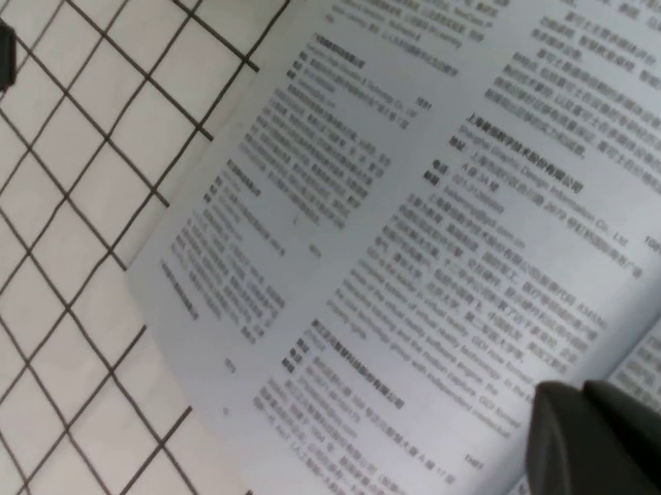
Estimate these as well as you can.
- Checking: how far is the spot at pixel 134,443 from the spot at pixel 105,212? (Unit: millimetres) Number only.
= 129
- Estimate the camera's range to the spot at pixel 80,293. (Unit: millimetres) Number only.
= 361
- Of the two, the spot at pixel 81,47 and the spot at pixel 134,443, which one is farther back?
= spot at pixel 81,47
- Can you tell how far the spot at pixel 650,378 is from the camera? (Unit: millimetres) Number only.
= 211
- Which one is more in the foreground, the spot at pixel 657,338 or the spot at pixel 105,212?
= spot at pixel 657,338
- The spot at pixel 34,77 closer than 200 mm to the lens? Return a boolean.
= False
- how far is it the spot at pixel 650,378 to the spot at pixel 80,293
(Unit: millimetres) Number only.
= 291
